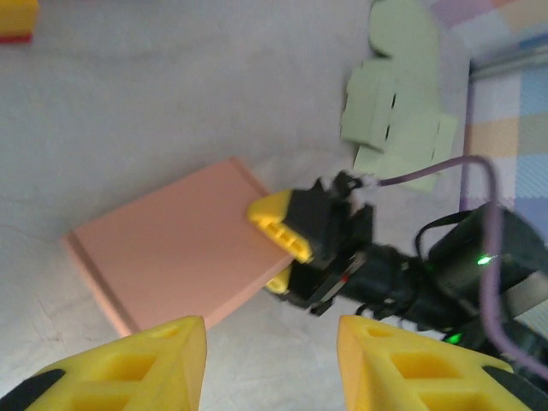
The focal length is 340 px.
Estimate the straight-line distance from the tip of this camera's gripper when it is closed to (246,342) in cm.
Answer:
28.1

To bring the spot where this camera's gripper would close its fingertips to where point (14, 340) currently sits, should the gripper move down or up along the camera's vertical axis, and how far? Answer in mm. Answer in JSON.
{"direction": "down", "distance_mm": 57}

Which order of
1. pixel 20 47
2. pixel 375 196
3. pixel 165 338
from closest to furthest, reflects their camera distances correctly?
pixel 165 338, pixel 20 47, pixel 375 196

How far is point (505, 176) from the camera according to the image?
2.314 feet

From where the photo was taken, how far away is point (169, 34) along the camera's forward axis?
298mm

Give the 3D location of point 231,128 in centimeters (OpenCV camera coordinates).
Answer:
(-3.8, -7.8, 33.9)

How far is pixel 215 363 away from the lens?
328mm

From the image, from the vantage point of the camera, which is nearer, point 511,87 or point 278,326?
point 278,326

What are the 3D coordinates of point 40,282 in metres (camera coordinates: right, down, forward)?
(-0.164, 0.055, 0.238)

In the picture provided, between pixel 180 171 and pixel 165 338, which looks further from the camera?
pixel 180 171

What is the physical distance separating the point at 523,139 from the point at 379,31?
0.43 metres

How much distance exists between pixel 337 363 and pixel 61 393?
444 mm

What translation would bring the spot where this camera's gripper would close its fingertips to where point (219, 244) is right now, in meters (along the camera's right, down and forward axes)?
(-0.037, -0.007, 0.156)

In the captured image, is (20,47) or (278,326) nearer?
(20,47)

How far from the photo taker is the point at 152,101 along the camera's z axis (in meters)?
0.29

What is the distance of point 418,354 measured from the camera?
7.0 cm

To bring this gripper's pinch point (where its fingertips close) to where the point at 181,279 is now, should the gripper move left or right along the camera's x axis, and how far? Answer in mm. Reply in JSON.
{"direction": "left", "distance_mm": 59}

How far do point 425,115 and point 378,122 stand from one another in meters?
0.13

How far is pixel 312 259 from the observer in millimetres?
251

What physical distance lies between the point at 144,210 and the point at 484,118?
31.50 inches

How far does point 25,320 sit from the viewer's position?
0.763ft

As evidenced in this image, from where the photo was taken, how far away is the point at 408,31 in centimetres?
55.5

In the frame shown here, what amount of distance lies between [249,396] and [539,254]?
29.4cm

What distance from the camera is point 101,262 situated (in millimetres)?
215

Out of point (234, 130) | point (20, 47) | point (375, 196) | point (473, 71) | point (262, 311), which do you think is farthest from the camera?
point (473, 71)

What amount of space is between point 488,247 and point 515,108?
668 mm

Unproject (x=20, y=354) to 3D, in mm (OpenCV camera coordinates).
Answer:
(-172, 102, 231)
